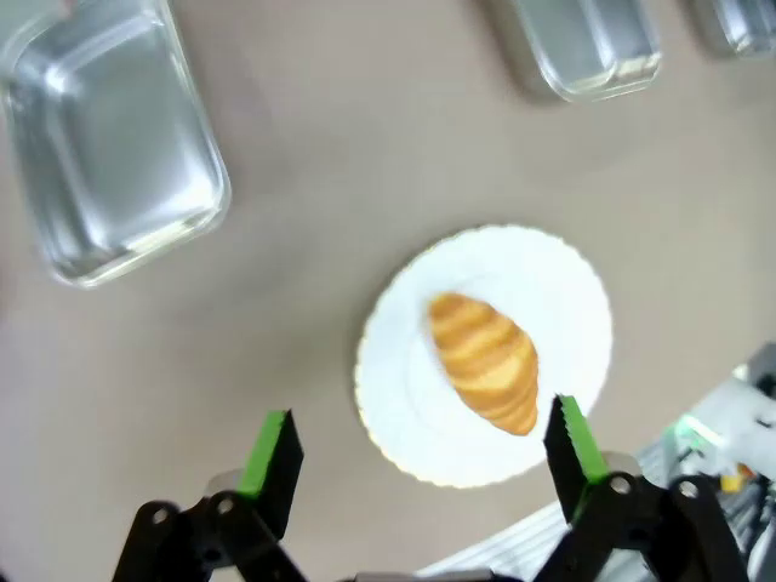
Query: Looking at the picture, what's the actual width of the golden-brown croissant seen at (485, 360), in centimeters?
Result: 6.8 centimeters or so.
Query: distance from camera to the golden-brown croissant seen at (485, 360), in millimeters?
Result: Roughly 299 millimeters from the viewpoint.
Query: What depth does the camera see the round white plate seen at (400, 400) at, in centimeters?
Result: Around 32.6 centimeters.
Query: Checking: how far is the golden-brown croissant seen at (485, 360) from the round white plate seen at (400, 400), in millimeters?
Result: Best guess: 73 millimeters.
